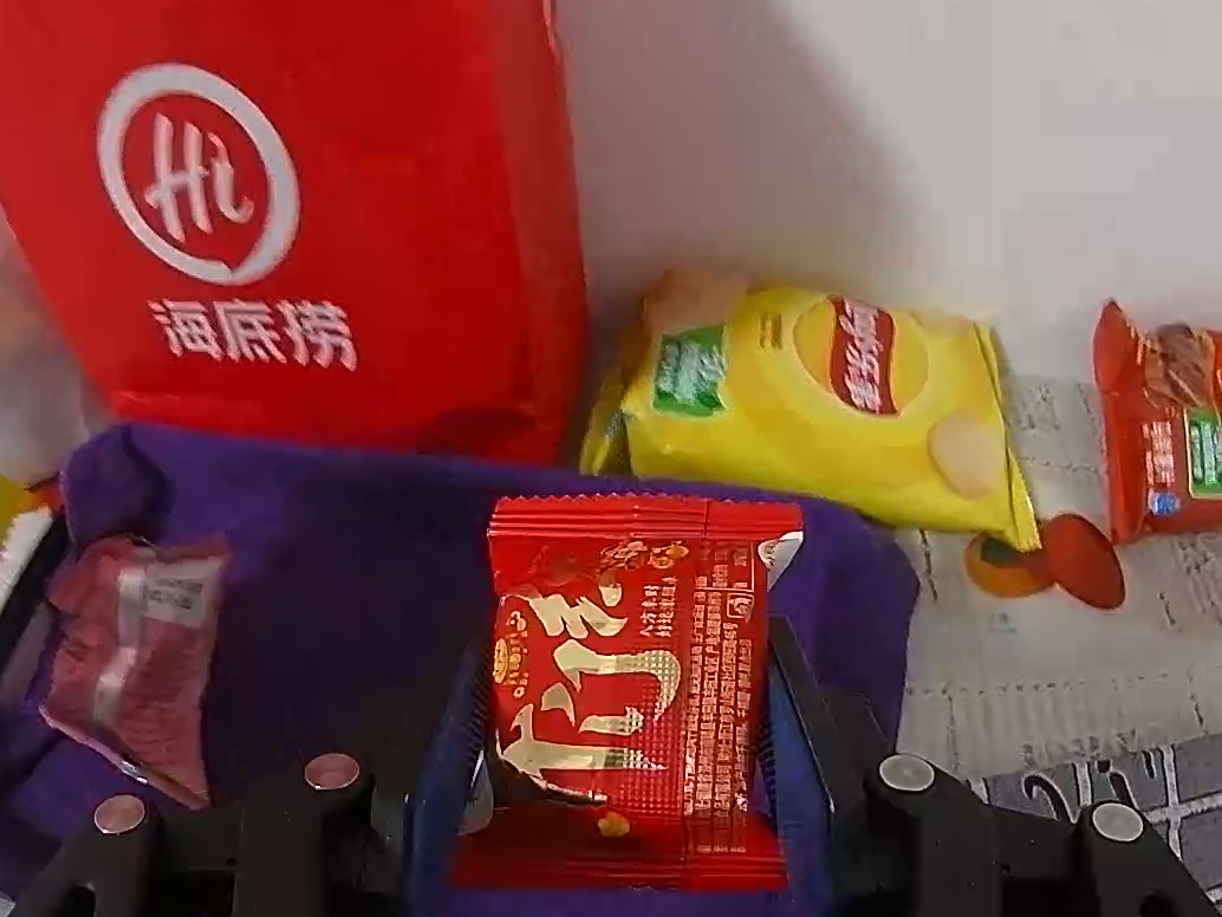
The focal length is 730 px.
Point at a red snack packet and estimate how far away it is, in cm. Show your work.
Position in the image: (635, 606)
Endpoints: (490, 686), (762, 700)
Apparent size = sqrt((762 - 490)**2 + (700 - 686)**2) = 272 px
Physical size ~ 4.0 cm
Distance from the camera = focal length * physical size / apparent size = 730 * 4.0 / 272 = 10.7 cm
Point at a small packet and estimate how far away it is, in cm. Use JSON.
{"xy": [1219, 426], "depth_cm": 26.5}
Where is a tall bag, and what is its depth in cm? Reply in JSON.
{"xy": [253, 67], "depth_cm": 16.6}
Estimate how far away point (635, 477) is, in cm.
26.4
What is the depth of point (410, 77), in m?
0.166
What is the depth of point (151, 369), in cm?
26.8
